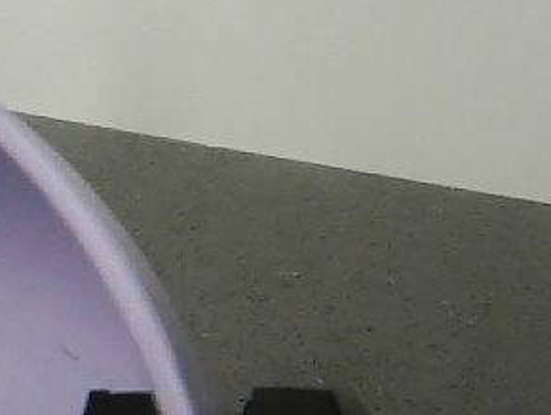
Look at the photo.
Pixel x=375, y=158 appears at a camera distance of 68.4 centimetres.
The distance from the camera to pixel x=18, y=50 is 70.1 centimetres.
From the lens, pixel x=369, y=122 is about 67.0 centimetres away.
